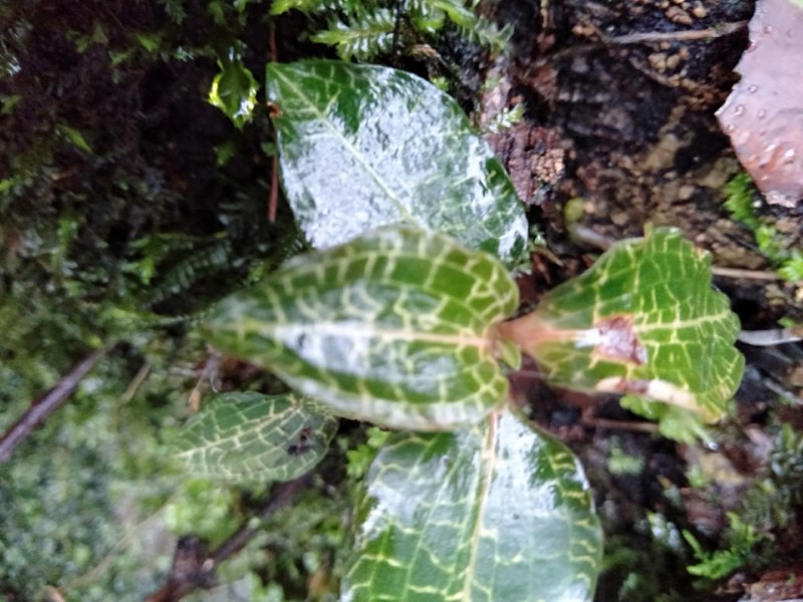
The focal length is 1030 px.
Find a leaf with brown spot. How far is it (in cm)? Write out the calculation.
Location: (638, 329)
Edge pixels: (500, 325), (733, 339)
Span in pixels = sqrt((733 - 500)**2 + (339 - 325)**2) = 233 px
Real span ~ 3.3 cm
Distance = focal length * real span / span in pixels = 1030 * 3.3 / 233 = 14.6 cm
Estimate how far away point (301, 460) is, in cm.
17.7
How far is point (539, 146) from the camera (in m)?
0.174
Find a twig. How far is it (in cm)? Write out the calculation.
Location: (677, 34)
Edge pixels: (603, 41), (746, 26)
Span in pixels = sqrt((746 - 603)**2 + (41 - 26)**2) = 144 px
Real span ~ 2.1 cm
Distance = focal length * real span / span in pixels = 1030 * 2.1 / 144 = 15.0 cm
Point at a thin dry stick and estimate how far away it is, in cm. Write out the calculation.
Location: (274, 162)
Edge pixels: (272, 21), (272, 222)
Span in pixels = 222 - 21 = 201 px
Real span ~ 3.7 cm
Distance = focal length * real span / span in pixels = 1030 * 3.7 / 201 = 19.0 cm
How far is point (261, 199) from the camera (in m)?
0.194
